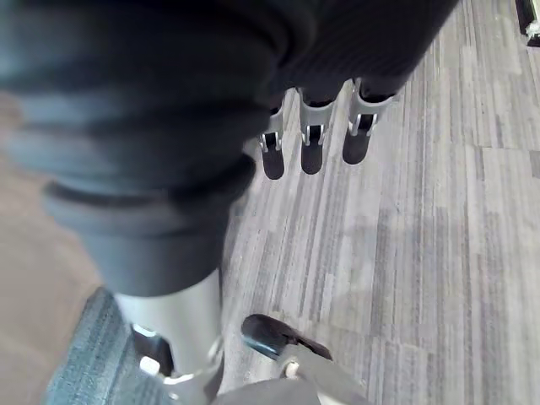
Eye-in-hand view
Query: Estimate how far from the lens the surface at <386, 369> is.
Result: Its depth is about 50.6 centimetres.
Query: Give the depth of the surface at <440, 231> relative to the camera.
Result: 57.6 centimetres, roughly.
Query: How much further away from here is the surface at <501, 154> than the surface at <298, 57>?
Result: I'd say 53.4 centimetres.
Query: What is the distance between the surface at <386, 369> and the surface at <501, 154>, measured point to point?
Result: The distance is about 53.8 centimetres.
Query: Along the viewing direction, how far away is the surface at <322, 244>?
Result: 62.0 centimetres or so.
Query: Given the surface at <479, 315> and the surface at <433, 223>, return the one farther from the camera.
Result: The farther one is the surface at <433, 223>.
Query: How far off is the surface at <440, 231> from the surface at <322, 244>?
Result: 24.7 centimetres
